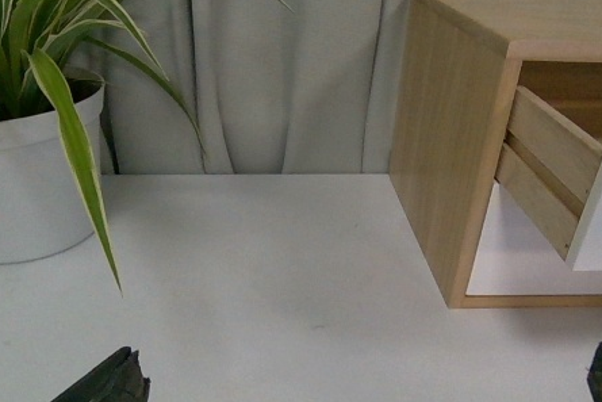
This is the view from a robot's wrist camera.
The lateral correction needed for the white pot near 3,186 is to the left.
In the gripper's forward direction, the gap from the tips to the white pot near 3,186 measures 12.4 in.
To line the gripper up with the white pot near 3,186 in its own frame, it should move 9.8 in to the left and 3.6 in down.
